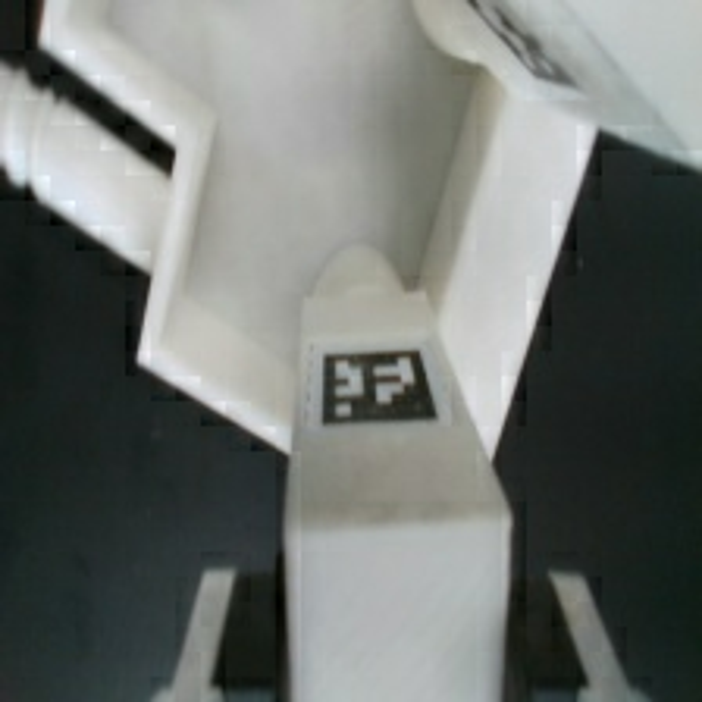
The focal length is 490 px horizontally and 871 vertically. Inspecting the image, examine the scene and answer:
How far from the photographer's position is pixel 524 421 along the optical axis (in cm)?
16.6

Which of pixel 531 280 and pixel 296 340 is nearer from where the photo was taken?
pixel 531 280

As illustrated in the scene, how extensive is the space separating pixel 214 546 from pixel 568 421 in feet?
0.395

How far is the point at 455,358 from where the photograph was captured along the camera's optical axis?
5.17 inches

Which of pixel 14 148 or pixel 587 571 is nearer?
pixel 14 148

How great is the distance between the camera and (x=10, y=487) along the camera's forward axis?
0.151 meters

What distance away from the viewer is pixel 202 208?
0.141 meters

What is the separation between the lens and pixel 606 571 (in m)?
0.181

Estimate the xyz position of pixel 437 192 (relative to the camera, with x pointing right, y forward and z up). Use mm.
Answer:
(24, 146, 25)

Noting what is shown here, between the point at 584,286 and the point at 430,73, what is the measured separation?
0.065 meters

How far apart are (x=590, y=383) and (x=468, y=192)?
6.9 cm

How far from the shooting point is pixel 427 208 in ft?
0.480

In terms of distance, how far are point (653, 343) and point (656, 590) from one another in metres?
0.056

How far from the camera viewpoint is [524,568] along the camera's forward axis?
0.176 meters

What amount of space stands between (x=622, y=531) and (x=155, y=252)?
163 millimetres

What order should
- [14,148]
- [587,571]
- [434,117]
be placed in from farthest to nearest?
[587,571] > [434,117] > [14,148]

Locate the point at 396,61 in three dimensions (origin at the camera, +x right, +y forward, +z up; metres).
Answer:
(0.011, 0.138, 0.045)

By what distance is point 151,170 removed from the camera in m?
0.126

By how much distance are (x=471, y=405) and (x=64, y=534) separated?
12.7 centimetres

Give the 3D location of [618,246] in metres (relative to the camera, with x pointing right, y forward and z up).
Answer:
(0.084, 0.159, 0.018)

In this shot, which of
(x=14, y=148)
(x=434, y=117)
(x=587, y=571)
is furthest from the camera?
(x=587, y=571)

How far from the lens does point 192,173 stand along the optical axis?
0.402ft
